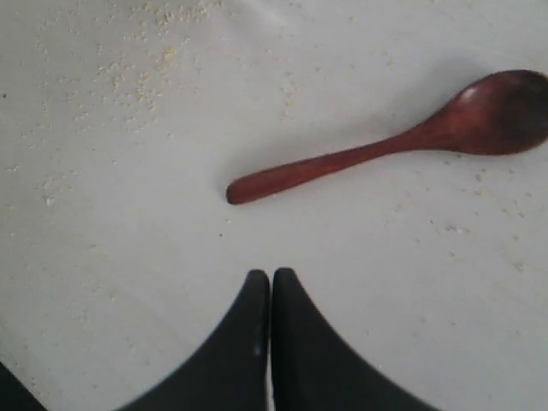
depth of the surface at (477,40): 23 centimeters.
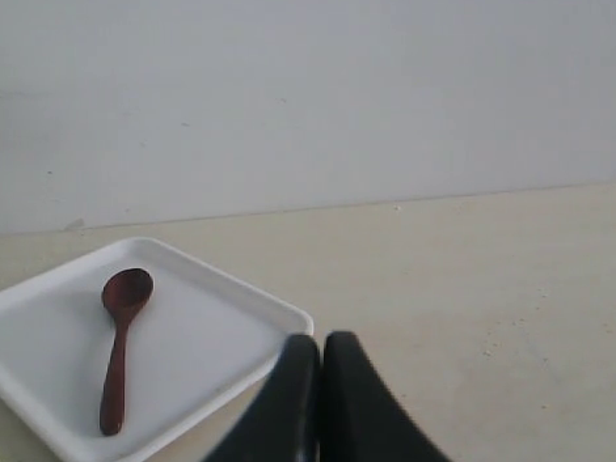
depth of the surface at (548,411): 41 centimeters.
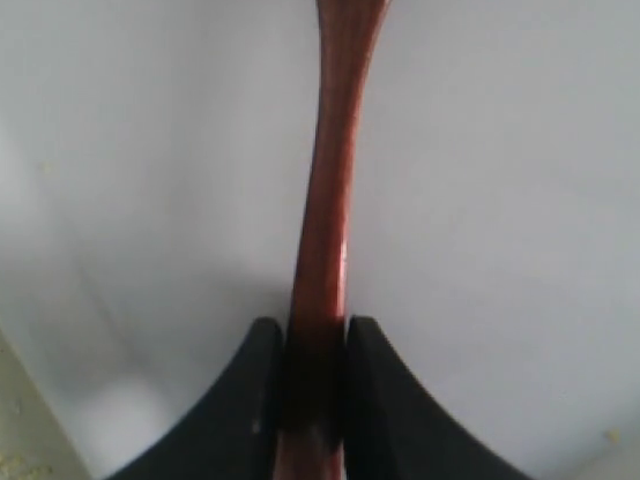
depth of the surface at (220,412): 8 centimeters.
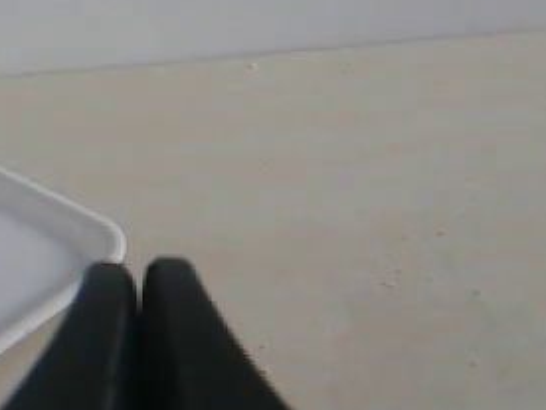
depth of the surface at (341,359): 44 centimeters.
